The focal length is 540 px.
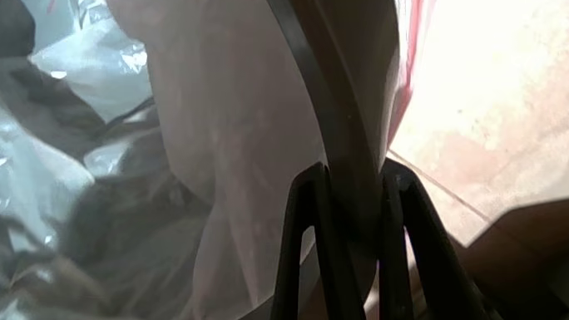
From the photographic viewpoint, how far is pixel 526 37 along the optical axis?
477 mm

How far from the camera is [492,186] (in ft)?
1.727

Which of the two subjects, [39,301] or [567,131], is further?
[567,131]

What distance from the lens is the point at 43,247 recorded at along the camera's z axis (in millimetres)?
256

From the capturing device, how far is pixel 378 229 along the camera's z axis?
112mm

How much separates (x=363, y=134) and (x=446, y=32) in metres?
0.398

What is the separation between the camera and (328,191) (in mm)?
116

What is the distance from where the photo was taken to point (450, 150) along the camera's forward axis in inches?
20.02

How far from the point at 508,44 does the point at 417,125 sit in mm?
106

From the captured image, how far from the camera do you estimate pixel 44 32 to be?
15.53 inches

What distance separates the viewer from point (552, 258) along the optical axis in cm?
55.7

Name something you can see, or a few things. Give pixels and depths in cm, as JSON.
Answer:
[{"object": "new bag", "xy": [23, 145], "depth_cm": 28.3}]

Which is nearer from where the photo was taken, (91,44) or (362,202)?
(362,202)

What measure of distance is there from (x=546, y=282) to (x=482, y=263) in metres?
0.069

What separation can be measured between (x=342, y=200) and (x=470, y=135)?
0.425 metres

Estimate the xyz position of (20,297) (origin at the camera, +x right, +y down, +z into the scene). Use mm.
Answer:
(-117, 61, 236)

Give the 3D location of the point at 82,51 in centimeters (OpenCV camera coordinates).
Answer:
(-14.5, -7.8, 39.8)

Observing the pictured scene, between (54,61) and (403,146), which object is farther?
(403,146)
